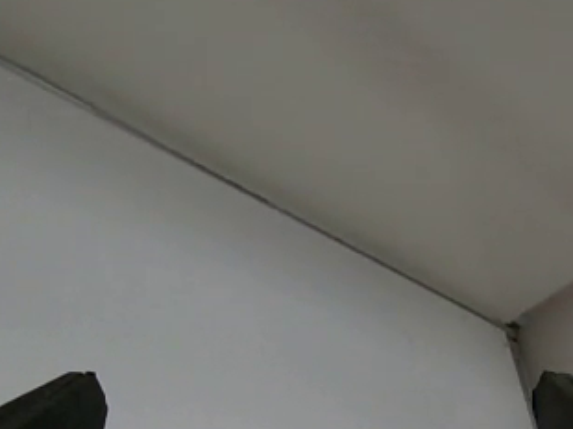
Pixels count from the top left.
Q: What is the distance between the camera and the spot at x=180, y=411? I need it in centimeters.
A: 65.9
Q: Estimate how far from the lens the spot at x=457, y=422 is. I need it in centimeters.
A: 92.9
Q: The spot at x=420, y=333 is how far from the camera? I need it in centimeters.
A: 100.1
